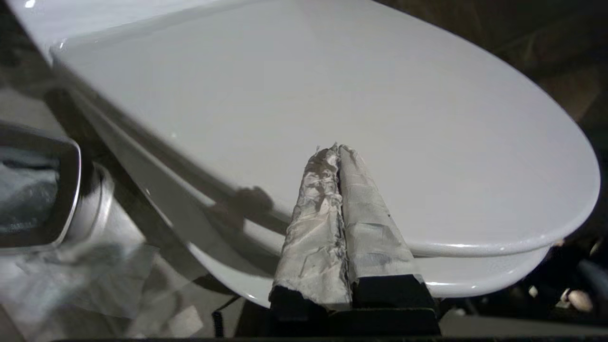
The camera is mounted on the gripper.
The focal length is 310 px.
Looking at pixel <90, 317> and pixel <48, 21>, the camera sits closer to pixel <48, 21>.
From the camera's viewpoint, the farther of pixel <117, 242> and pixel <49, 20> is pixel <117, 242>.
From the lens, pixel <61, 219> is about 460 mm away.
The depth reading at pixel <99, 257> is 707 mm.
